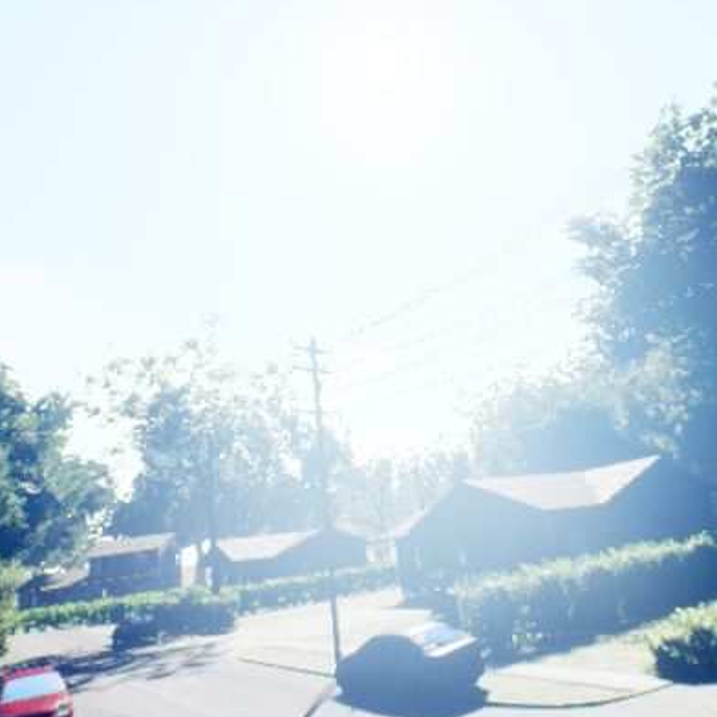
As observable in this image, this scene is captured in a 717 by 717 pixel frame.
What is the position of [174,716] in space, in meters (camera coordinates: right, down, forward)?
(-5.25, 10.31, 18.35)

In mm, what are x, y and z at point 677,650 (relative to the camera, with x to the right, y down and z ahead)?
(7720, 6953, 14188)

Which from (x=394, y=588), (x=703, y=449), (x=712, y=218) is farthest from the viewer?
(x=703, y=449)

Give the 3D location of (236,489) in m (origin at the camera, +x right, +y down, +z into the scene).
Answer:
(-10.64, 11.46, 54.37)

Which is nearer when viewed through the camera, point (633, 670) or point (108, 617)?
point (633, 670)

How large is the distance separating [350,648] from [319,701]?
8244 millimetres

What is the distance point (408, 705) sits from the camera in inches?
614

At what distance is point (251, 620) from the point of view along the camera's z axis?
149ft

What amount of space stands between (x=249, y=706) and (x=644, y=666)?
11.0 metres

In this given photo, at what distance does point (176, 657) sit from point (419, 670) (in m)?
20.0

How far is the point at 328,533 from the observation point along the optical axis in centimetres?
2170

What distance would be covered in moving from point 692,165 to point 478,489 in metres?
32.4

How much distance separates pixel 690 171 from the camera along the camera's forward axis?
43900mm

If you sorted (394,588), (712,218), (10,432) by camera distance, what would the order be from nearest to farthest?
(712,218), (394,588), (10,432)

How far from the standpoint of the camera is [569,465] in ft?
212

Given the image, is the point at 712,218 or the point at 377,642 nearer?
the point at 377,642

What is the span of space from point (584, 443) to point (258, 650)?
45515 mm

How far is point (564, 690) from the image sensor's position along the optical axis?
14262 mm

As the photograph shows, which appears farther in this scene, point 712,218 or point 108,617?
point 108,617

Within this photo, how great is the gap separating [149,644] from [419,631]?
2885 cm

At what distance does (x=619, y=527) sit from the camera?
30941mm

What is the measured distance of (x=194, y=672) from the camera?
1018 inches

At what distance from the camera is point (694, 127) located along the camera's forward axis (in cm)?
4403
